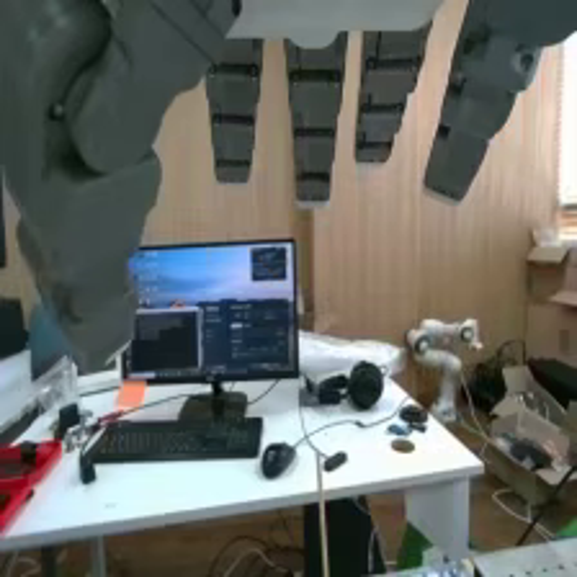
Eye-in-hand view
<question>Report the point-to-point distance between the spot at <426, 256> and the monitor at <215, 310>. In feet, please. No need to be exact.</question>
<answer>7</answer>
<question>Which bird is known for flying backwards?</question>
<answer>The hummingbird.</answer>
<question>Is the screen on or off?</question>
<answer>The screen is on.</answer>
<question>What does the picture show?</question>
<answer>A grey robotic hand hangs over a white desk with a monitor, keyboard, mouse and headphones, with a small white robot arm and cardboard boxes behind it.</answer>
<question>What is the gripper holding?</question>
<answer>Nothing that can be seen.</answer>
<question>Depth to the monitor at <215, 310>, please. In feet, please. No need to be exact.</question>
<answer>4</answer>
